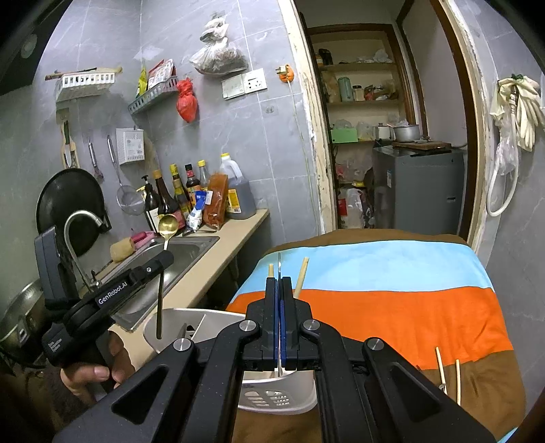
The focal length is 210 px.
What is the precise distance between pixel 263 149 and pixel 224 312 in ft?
2.152

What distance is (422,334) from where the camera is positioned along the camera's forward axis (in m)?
0.224

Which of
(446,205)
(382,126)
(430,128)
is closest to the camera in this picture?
(446,205)

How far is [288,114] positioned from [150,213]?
659mm

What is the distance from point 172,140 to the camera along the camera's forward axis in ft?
2.675

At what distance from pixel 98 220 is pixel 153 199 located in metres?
0.331

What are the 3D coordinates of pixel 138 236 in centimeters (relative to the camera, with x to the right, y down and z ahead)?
(-57.7, 2.7, 75.7)

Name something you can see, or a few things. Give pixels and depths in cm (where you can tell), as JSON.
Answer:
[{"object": "grey appliance", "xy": [419, 184], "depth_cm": 91.5}, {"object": "holder", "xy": [177, 317], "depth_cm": 21.8}, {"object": "striped cloth", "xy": [375, 306], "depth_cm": 29.8}, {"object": "gold spoon", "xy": [167, 226]}, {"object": "thin silver utensil", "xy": [278, 264]}, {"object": "open doorway", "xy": [385, 136], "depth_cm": 154.7}]

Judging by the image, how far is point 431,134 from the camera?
1.205 m

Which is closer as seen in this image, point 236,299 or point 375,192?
point 236,299

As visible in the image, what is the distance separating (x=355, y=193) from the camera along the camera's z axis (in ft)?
5.399

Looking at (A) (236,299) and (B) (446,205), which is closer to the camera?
(A) (236,299)

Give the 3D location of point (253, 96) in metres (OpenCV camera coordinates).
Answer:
(-0.074, -0.485, 0.646)

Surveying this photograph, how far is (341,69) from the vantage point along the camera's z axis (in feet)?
4.772

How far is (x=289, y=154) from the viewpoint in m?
0.721

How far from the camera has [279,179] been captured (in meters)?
0.774

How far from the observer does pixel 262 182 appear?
2.620 ft

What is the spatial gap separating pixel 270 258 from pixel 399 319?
320 millimetres
